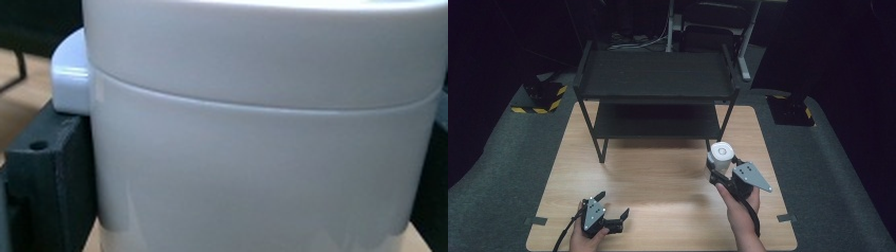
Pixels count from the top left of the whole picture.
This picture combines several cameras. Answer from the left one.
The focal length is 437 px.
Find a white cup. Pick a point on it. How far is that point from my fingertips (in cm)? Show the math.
Where the fingertips would meet: at (241, 93), depth ≈ 11.2 cm
White cup: at (265, 118), depth ≈ 5.9 cm
Forward = object depth - fingertip depth = 5.9 - 11.2 = -5.3 cm
Right of the fingertips ≈ -0.1 cm
Down from the fingertips ≈ 0.0 cm
Distance = √(forward² + right² + down²) = √((-5.3)² + (-0.1)² + 0.0²) = 5.3 cm
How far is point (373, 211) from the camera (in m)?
0.07
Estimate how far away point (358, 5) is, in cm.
5.5
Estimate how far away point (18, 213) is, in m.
0.07
